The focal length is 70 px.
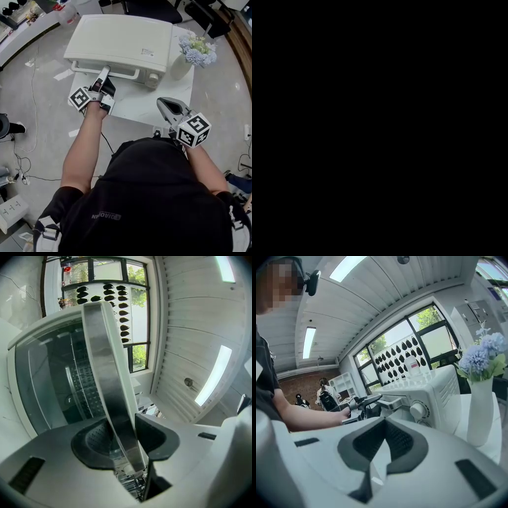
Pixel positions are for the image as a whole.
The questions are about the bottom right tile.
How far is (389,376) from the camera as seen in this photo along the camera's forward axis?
2564mm

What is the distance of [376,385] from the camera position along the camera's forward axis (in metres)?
2.990

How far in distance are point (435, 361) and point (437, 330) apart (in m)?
0.883

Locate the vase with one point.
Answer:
[481, 408]

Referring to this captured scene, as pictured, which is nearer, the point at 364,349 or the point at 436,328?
the point at 436,328

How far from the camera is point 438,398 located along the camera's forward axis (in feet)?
0.490

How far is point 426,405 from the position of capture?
0.146 metres

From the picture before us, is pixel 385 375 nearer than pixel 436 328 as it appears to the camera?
No

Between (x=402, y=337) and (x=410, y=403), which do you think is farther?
(x=402, y=337)

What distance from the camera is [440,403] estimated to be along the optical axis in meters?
0.151

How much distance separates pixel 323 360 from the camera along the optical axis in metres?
2.965

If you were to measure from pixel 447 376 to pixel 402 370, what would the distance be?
2.135 metres

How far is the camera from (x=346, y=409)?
10.99 inches

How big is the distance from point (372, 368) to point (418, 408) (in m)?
2.889

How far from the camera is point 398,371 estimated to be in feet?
7.627

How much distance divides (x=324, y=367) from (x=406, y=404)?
383.6 cm

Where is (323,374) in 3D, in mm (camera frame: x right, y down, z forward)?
(-2752, -354, 3047)

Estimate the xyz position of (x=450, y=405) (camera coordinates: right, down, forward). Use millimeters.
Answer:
(211, 76, 174)
